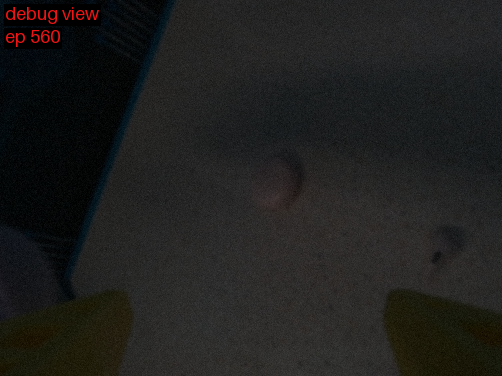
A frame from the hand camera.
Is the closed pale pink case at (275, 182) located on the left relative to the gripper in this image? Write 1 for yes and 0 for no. 0
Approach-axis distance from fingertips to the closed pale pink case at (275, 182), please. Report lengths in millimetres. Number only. 174
